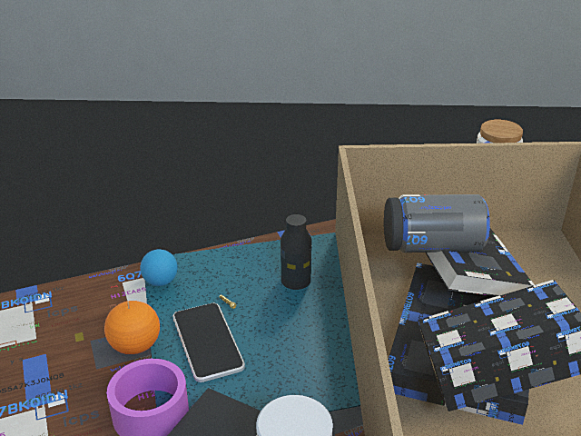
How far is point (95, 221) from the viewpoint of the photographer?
281.1cm

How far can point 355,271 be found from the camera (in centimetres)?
91.8

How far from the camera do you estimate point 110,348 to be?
3.205 feet

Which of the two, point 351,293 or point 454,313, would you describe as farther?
point 351,293

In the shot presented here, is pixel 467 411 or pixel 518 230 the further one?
pixel 518 230

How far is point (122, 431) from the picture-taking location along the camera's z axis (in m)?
0.839

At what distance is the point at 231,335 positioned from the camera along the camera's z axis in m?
0.984

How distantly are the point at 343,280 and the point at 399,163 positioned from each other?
0.213m

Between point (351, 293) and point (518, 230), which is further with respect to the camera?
point (518, 230)

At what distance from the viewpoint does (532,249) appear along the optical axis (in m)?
1.164

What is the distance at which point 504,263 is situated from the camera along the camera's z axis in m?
0.971

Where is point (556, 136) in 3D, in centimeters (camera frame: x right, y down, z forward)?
(129.9, -39.7, 341.9)

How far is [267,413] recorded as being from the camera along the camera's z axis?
721mm

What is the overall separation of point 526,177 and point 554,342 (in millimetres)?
441

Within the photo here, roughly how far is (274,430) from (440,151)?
0.582 m

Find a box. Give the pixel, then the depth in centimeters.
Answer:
[504, 344], 77.0 centimeters

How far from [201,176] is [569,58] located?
197.8cm

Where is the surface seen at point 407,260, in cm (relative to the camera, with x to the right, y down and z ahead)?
(19.0, 6.9, 114.0)

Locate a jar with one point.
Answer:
[436,222]
